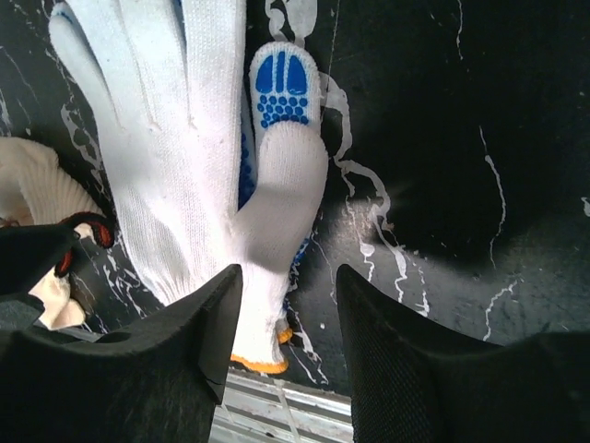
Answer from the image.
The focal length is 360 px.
<question>how far sideways is the white glove at <40, 194> from the tool tip
Answer in centimetres.</question>
<answer>Left by 16.7 centimeters</answer>
<question>Estimate depth: the white glove at <40, 194>. Answer in centimetres.</question>
<answer>Roughly 23.7 centimeters</answer>
